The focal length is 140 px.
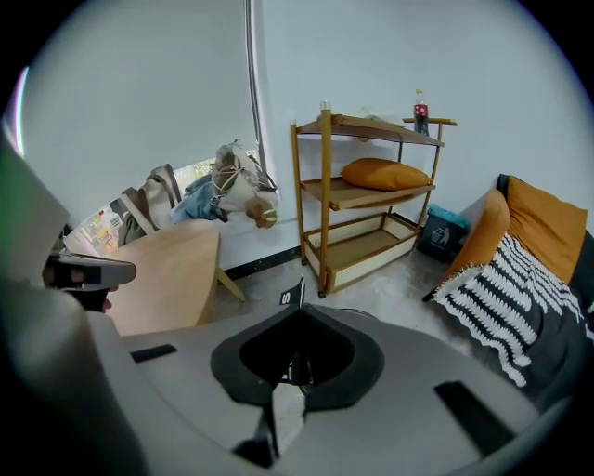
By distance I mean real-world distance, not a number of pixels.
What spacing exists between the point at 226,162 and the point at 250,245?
0.41 m

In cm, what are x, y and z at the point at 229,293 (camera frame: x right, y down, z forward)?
(-38.5, 29.5, 68.1)

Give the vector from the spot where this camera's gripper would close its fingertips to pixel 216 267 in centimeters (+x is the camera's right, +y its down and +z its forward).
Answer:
(-14.5, -0.1, 12.2)

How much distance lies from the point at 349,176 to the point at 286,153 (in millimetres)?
275

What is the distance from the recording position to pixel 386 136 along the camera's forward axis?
0.42 meters

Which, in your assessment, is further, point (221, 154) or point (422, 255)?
point (422, 255)

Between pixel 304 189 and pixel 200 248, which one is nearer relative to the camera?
pixel 200 248

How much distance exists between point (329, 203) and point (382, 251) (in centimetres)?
40.7

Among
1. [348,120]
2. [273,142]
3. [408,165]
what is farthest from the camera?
[408,165]

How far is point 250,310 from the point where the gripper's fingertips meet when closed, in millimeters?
616

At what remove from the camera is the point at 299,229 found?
67.3 cm

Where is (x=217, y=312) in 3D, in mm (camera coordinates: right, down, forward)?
(-413, 368, 587)

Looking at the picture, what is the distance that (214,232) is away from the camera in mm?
312

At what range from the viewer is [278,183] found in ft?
1.86

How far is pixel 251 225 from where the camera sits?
60.7 cm

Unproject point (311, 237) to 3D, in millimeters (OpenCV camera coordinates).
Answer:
(56, -6, 754)

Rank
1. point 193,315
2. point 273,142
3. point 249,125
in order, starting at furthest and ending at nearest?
point 249,125
point 273,142
point 193,315

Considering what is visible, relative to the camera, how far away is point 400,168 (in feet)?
1.52

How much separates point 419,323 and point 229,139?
3.925 feet

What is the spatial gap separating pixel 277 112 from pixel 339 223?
0.64m

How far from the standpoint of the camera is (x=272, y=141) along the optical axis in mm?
475

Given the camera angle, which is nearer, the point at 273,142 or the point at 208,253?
the point at 208,253

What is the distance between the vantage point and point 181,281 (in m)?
0.20

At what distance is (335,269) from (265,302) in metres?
0.37

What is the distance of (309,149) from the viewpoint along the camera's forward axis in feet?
1.79

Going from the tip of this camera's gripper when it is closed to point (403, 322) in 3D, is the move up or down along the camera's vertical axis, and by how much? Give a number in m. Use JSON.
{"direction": "down", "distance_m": 0.309}

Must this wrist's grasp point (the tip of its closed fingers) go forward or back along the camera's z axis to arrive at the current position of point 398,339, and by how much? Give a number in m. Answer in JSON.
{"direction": "back", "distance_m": 0.054}
